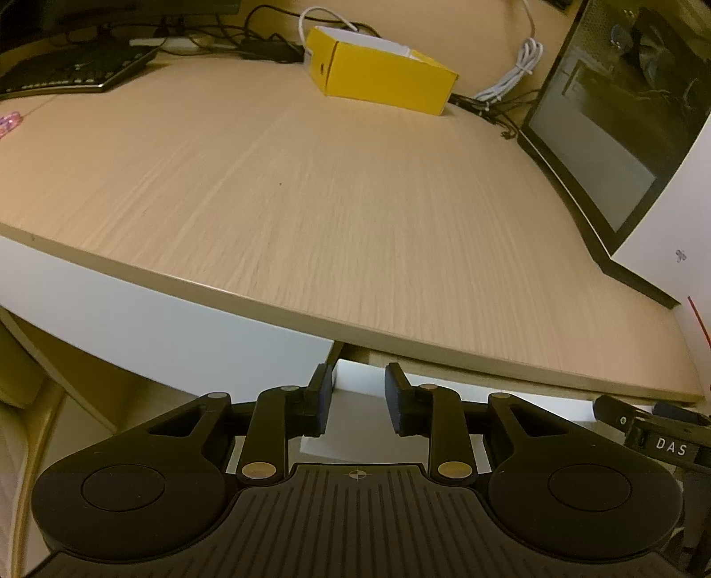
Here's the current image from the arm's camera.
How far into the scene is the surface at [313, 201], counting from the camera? 238 mm.
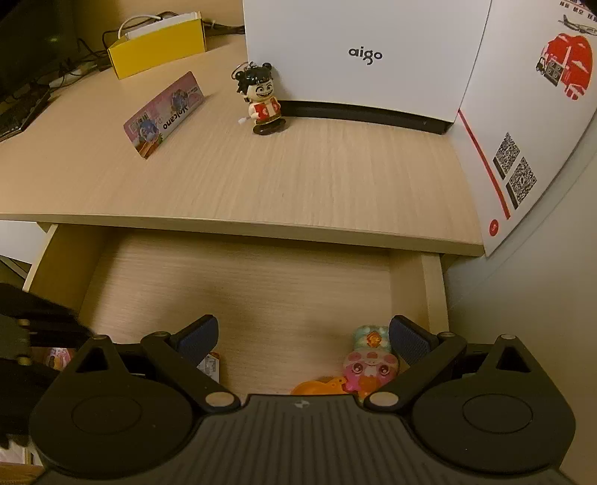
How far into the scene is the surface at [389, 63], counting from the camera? 199 mm.
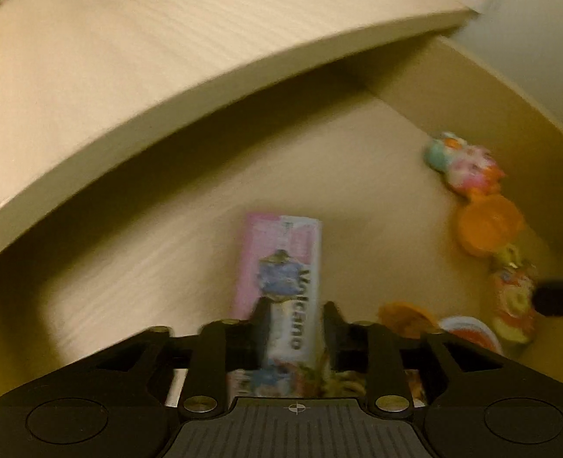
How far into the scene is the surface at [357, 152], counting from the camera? 263 mm.
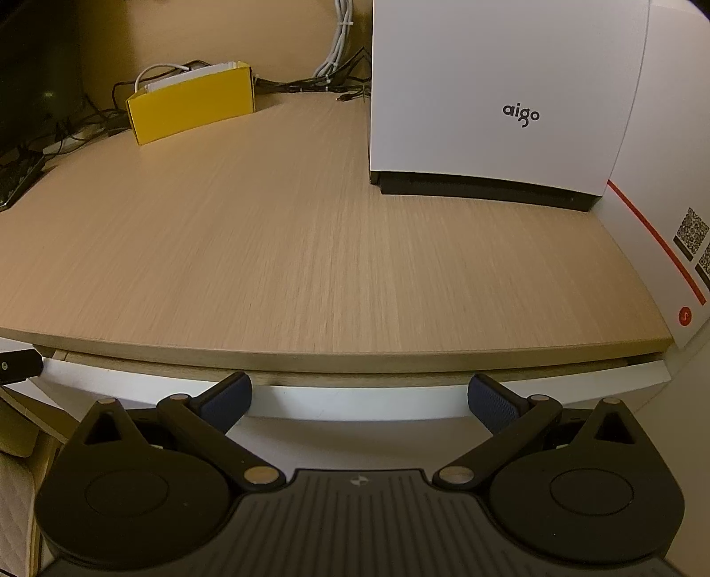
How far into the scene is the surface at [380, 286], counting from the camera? 173 mm.
